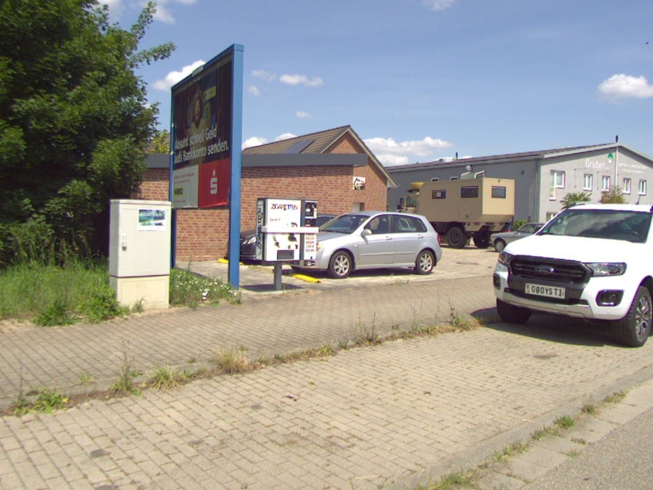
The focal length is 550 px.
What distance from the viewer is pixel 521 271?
7560 millimetres

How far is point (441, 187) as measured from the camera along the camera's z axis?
2839 centimetres

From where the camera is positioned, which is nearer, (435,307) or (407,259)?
(435,307)

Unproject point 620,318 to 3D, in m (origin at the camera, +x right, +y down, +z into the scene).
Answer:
(3.62, 0.87, 7.12)

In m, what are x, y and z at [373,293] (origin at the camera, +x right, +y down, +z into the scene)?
(0.80, 0.82, 9.74)

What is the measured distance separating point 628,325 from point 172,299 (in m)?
5.99

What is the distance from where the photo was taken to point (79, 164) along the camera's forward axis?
11.3 meters

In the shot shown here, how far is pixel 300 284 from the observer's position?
10.5 metres

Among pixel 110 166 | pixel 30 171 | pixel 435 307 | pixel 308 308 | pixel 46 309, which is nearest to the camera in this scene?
pixel 46 309

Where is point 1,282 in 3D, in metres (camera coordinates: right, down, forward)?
(-4.51, 0.50, 7.34)

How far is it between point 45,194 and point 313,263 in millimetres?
6007

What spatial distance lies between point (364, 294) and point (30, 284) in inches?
206

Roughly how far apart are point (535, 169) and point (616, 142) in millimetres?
9273

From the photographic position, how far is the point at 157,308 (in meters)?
7.33

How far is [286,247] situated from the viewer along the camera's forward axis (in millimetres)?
9385

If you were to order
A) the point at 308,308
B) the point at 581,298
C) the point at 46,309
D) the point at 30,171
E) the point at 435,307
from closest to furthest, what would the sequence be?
the point at 46,309 → the point at 581,298 → the point at 308,308 → the point at 435,307 → the point at 30,171

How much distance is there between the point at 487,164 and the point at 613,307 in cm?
4232

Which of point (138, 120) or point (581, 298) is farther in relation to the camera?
point (138, 120)

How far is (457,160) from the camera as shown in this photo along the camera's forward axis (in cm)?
4905

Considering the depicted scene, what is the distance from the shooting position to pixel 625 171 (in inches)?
1878

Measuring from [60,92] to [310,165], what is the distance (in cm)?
808

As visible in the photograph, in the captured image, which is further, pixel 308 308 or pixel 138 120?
pixel 138 120

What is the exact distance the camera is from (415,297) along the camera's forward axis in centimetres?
969
